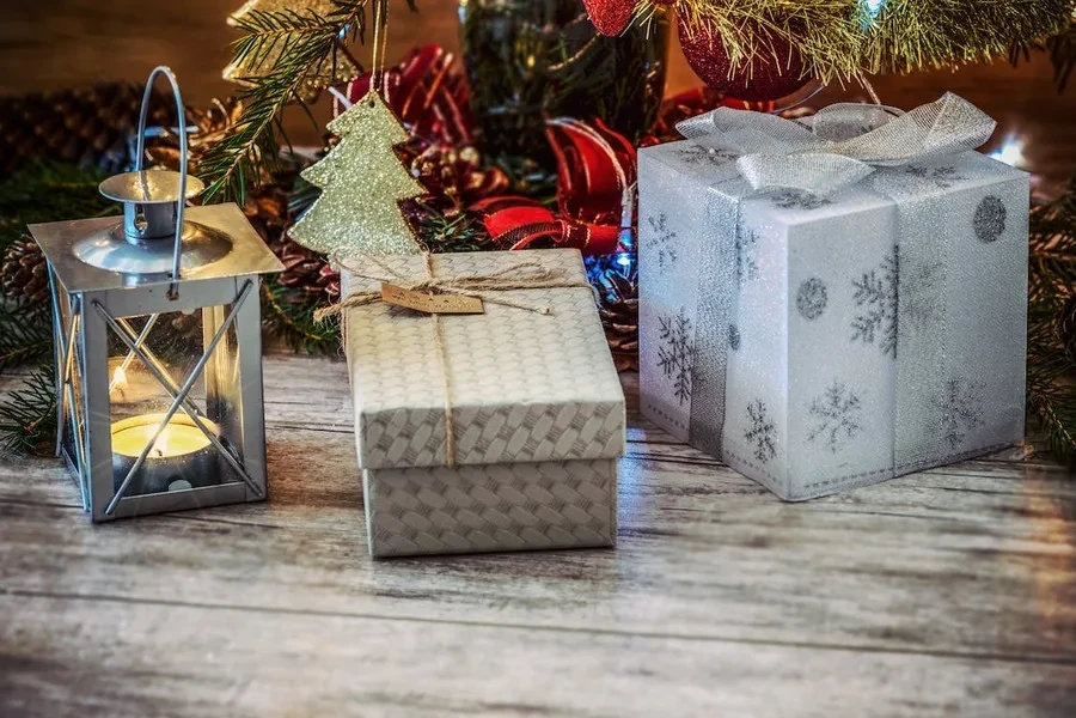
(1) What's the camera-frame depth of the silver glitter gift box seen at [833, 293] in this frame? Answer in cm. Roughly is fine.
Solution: 74
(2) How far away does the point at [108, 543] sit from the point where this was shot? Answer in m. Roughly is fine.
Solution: 0.74
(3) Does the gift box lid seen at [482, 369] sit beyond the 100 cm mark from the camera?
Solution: no
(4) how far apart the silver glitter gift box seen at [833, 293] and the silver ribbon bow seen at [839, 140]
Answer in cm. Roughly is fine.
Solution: 9
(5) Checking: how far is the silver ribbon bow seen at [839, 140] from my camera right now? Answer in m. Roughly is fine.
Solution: 0.80
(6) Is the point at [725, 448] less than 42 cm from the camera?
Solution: no
